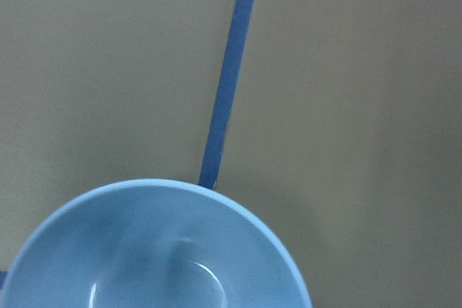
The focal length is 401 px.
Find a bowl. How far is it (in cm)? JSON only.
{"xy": [150, 299], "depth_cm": 21.2}
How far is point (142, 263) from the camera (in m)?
0.209
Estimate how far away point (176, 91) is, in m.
0.223
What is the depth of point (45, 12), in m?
0.213
